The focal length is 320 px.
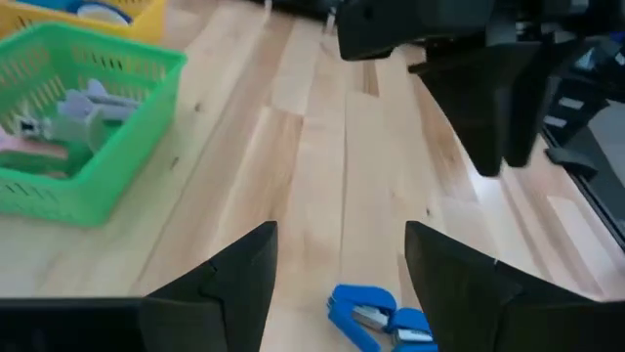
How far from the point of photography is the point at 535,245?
27.5 centimetres

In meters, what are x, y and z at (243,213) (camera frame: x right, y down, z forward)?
(-0.052, 0.025, 0.230)

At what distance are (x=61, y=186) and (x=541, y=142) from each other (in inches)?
19.52

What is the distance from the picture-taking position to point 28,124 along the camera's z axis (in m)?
0.19

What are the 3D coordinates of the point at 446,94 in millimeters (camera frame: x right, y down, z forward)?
(75, -48, 178)

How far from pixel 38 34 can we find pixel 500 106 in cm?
32.0

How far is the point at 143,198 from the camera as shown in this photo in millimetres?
219

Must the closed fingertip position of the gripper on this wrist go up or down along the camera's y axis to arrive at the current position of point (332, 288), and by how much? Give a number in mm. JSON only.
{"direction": "down", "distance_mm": 52}

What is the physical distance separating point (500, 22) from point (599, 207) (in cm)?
31.2

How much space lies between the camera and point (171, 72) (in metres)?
0.23

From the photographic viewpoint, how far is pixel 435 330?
0.09m

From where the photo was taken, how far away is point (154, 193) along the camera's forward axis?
0.737 ft

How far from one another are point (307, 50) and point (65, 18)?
27.5cm

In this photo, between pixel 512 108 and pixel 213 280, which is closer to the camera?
pixel 213 280

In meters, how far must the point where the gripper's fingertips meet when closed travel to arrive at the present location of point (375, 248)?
0.13

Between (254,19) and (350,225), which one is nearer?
(350,225)

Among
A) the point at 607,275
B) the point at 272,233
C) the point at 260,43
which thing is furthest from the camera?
the point at 260,43

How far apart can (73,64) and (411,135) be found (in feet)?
1.07

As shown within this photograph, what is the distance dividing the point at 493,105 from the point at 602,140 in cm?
301.6

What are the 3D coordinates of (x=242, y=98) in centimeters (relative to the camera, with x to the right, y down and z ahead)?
(-7.5, -8.4, 33.0)

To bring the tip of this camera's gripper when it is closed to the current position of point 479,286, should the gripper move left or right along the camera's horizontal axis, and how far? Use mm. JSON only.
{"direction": "right", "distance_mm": 25}

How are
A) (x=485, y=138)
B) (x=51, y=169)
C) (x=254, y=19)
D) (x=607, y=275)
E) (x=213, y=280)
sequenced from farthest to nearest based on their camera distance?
(x=254, y=19) → (x=607, y=275) → (x=51, y=169) → (x=485, y=138) → (x=213, y=280)

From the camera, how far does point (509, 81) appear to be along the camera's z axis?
15.8 cm

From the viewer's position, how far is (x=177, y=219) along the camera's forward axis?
0.21m

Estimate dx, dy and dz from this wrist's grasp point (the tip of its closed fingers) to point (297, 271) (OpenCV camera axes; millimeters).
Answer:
(-21, 42, 98)

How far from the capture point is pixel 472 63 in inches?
6.03

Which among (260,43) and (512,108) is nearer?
(512,108)
